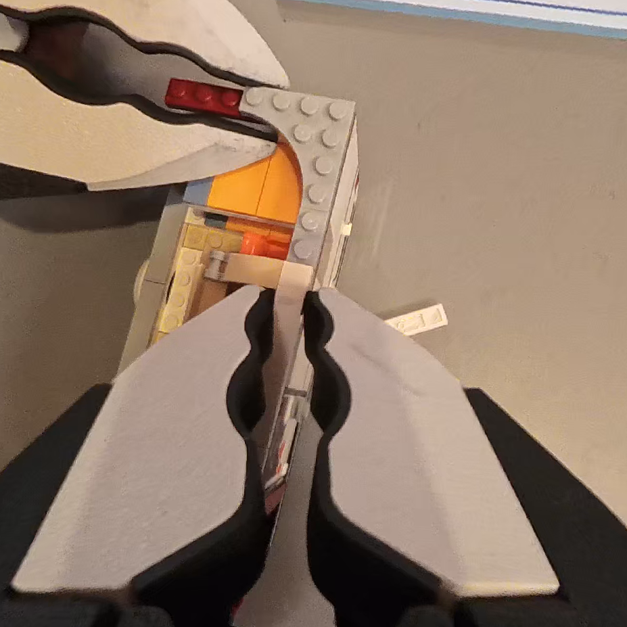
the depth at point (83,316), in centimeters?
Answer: Around 22 cm.
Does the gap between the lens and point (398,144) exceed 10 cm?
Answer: Yes.
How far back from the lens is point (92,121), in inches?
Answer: Around 6 in.
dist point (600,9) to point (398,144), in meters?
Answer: Around 0.09 m.
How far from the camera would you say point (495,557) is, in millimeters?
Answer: Around 67 mm.
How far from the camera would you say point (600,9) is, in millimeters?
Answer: Around 212 mm.
